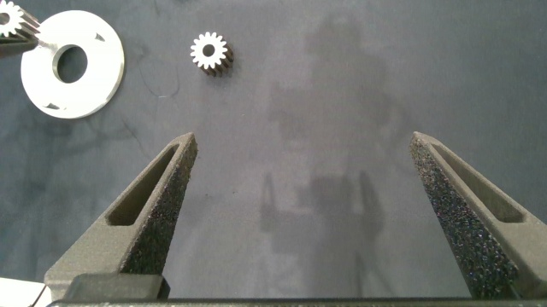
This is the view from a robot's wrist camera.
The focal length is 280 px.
Input: Work out how far the spot at <259, 112> is from the camera's viewpoint. [inches] Round it. Just the number.
Output: 13
Input: Camera-to-spot at <528, 134> range? [inches] Round it. Just the number.
Output: 11
Input: dist the spot at <259, 112> to the spot at <506, 83>? [inches] Round it. Just the number.
Output: 10
Input: Compare the depth of the spot at <506, 83> and the spot at <98, 101>; which is closer to the camera?
Output: spot at <506, 83>
Input: Quick sanity check: the spot at <374, 119> more than 20 inches out from the camera? Return a boolean.
Output: False
